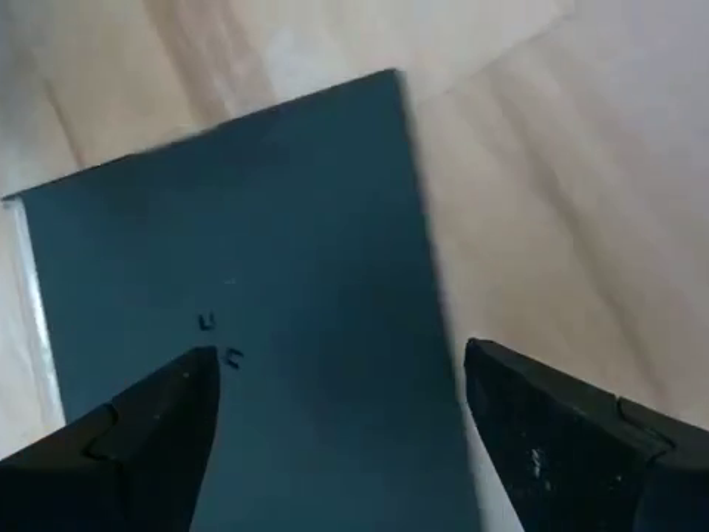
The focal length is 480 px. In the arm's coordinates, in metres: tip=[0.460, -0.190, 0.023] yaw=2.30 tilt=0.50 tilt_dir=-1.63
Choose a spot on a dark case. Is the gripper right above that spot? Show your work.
Dark case: at (262, 371)
Where the gripper would land: (354, 345)
Error right in the picture: about -0.027 m
Error up in the picture: about -0.009 m
Picture right, in the arm's axes = (cos(yaw), sin(yaw)) = (cos(2.30), sin(2.30)) = (-0.666, 0.746)
Picture up, in the arm's axes = (-sin(yaw), cos(yaw)) = (-0.746, -0.666)
Move = error right * picture right + error up * picture up = -0.027 * (-0.666, 0.746) + (-0.009) * (-0.746, -0.666) = (0.025, -0.014) m
New position = tip + move = (0.460, -0.190) + (0.025, -0.014) = (0.485, -0.204) m
Distance to move = sqrt(0.025^2 + (-0.014)^2) = 0.029 m
Lined up (within 0.02 m)? 0.029 >= 0.02, so no
